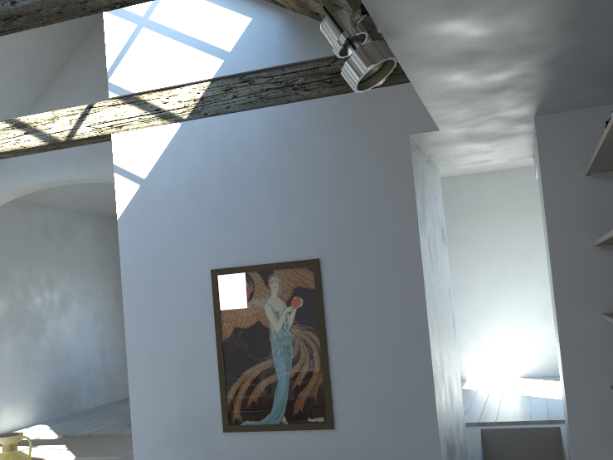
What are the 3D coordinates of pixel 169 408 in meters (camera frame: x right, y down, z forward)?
(-0.90, 1.18, 4.80)

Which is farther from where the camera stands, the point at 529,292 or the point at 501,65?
the point at 529,292

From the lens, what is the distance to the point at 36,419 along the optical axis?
9606mm

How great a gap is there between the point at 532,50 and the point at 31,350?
331 inches

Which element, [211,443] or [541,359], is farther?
[541,359]

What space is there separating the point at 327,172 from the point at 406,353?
1207 mm

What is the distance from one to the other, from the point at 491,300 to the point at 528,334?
2.22 ft

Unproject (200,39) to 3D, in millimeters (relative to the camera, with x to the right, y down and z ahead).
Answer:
(-708, -1266, 4915)

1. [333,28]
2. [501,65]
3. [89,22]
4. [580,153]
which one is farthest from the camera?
[89,22]

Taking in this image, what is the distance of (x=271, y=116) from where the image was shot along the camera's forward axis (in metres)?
4.73

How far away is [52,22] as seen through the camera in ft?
10.3

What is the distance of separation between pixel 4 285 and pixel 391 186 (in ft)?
21.7

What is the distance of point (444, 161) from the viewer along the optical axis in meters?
5.49

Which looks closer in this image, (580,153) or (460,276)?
(580,153)

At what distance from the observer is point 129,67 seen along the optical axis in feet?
16.6

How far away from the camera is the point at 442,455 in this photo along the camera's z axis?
433 cm

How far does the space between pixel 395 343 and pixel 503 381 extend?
20.3ft

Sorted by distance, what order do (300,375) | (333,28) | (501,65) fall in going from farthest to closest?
(300,375) → (501,65) → (333,28)

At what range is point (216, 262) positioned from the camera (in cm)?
478

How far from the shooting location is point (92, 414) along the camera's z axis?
10.1 metres

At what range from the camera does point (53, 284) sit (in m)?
10.3

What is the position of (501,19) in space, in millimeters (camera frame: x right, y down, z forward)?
(696, -750, 2664)

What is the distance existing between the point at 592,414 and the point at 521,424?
3.16 metres
